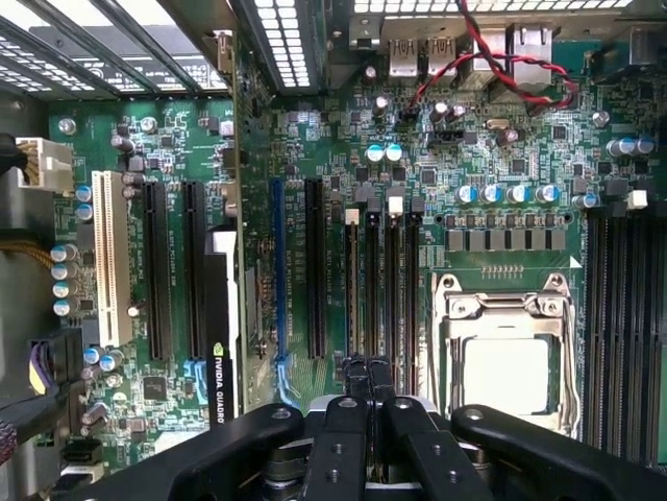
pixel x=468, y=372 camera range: 209 mm
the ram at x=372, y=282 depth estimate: 211 mm
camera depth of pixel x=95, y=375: 208 mm
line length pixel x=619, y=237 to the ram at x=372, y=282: 128 mm
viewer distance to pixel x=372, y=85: 207 mm
